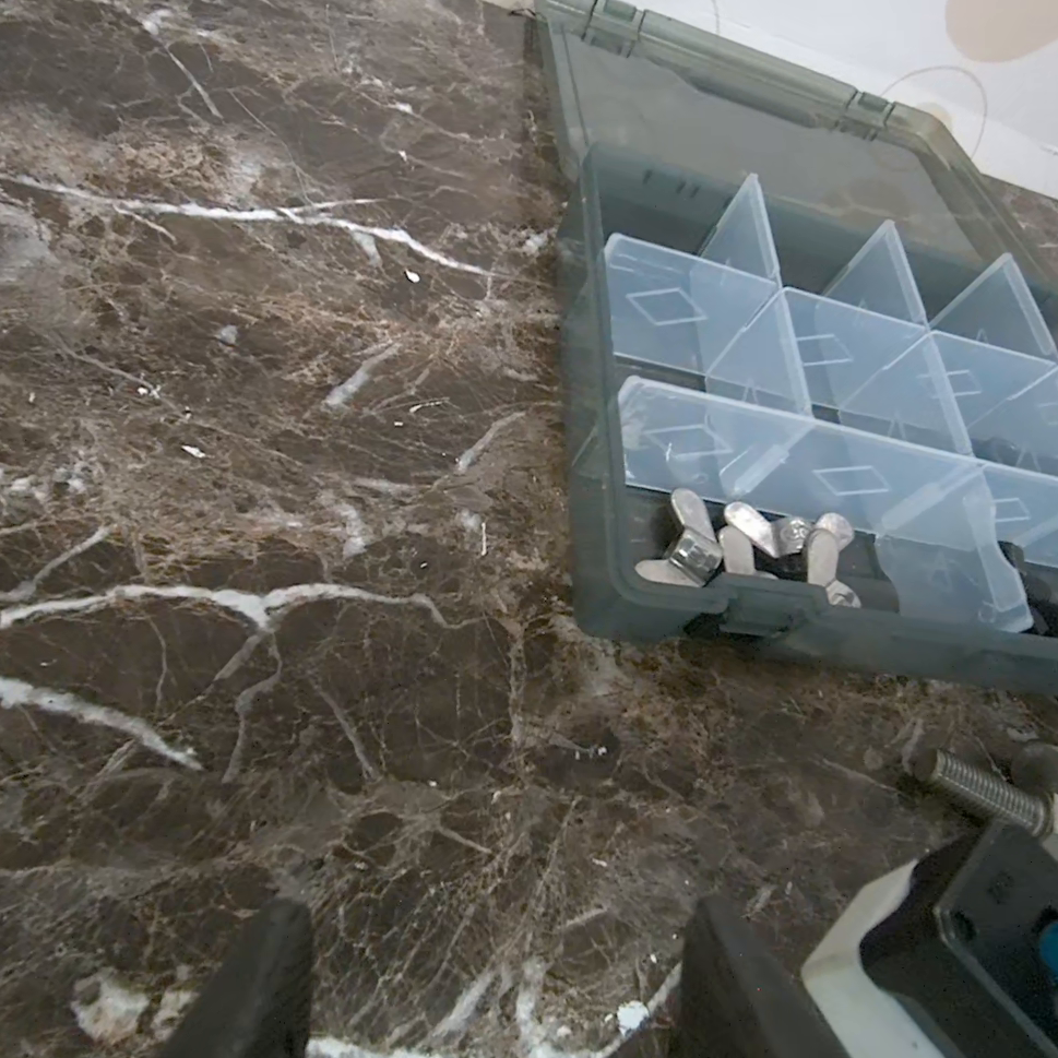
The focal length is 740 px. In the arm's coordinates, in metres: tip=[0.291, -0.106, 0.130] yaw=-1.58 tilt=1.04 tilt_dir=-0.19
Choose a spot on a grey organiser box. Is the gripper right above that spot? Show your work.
Grey organiser box: pixel (929, 650)
Going straight down, the gripper lands at: (354, 971)
Gap right in the picture ≈ 0.185 m
Gap up in the picture ≈ 0.093 m
Picture right, in the arm's axes = (cos(yaw), sin(yaw)) = (cos(-1.58), sin(-1.58)) = (-0.009, -1.000)
Picture up, in the arm's axes = (-sin(yaw), cos(yaw)) = (1.000, -0.009)
Move = gap right × picture right + gap up × picture up = 0.185 × (-0.009, -1.000) + 0.093 × (1.000, -0.009) = (0.091, -0.186) m
Target = tip + move = (0.291, -0.106) + (0.091, -0.186) = (0.382, -0.292) m
Length of the move = √(0.091² + (-0.186)²) = 0.207 m
Lined up (within 0.02 m)? 0.207 ≥ 0.02, so no
